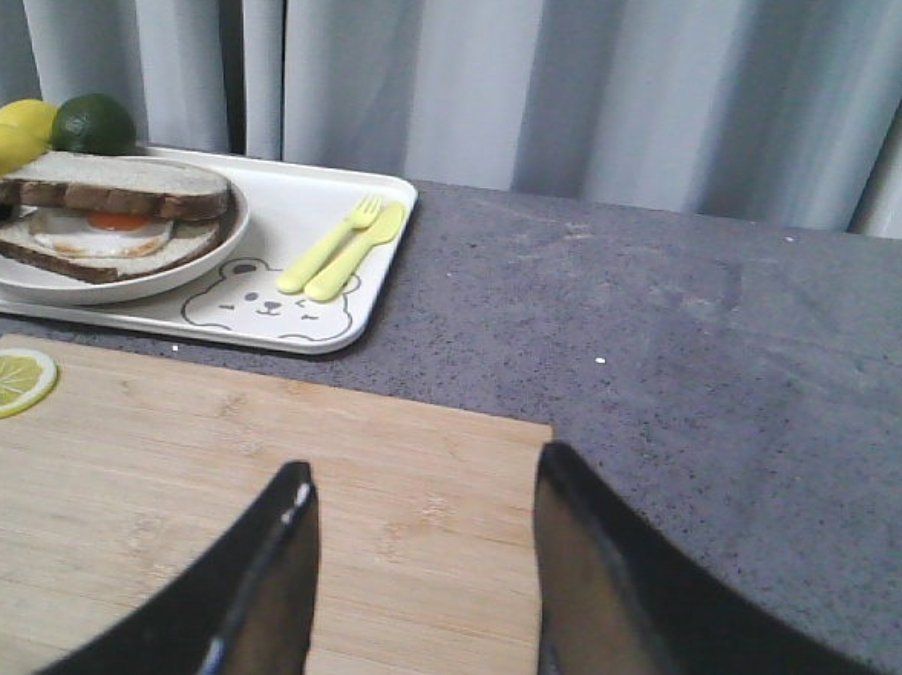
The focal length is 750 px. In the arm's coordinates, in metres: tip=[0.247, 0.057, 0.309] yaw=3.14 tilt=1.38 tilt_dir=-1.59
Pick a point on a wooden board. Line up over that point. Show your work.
Wooden board: at (77, 502)
Where the gripper would land: below the image
Error right in the image ≈ -0.155 m
Error up in the image ≈ 0.166 m
Image right, in the arm's axes = (cos(yaw), sin(yaw)) = (cos(3.14), sin(3.14)) = (-1.000, 0.002)
Image up, in the arm's axes = (-sin(yaw), cos(yaw)) = (-0.002, -1.000)
Move = error right · image right + error up · image up = -0.155 · (-1.000, 0.002) + 0.166 · (-0.002, -1.000) = (0.155, -0.166) m
New position = tip + move = (0.247, 0.057) + (0.155, -0.166) = (0.402, -0.109) m
Distance to move = √(0.155² + (-0.166)²) = 0.227 m
Lined up before the move (within 0.02 m)? 0.227 ≥ 0.02, so no
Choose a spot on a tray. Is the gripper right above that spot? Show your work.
Tray: at (233, 305)
Where the gripper would land: below the image
Error right in the image ≈ -0.125 m
Error up in the image ≈ 0.352 m
Image right, in the arm's axes = (cos(yaw), sin(yaw)) = (cos(3.14), sin(3.14)) = (-1.000, 0.002)
Image up, in the arm's axes = (-sin(yaw), cos(yaw)) = (-0.002, -1.000)
Move = error right · image right + error up · image up = -0.125 · (-1.000, 0.002) + 0.352 · (-0.002, -1.000) = (0.124, -0.352) m
New position = tip + move = (0.247, 0.057) + (0.124, -0.352) = (0.371, -0.295) m
Distance to move = √(0.124² + (-0.352)²) = 0.373 m
Lined up (within 0.02 m)? 0.373 ≥ 0.02, so no
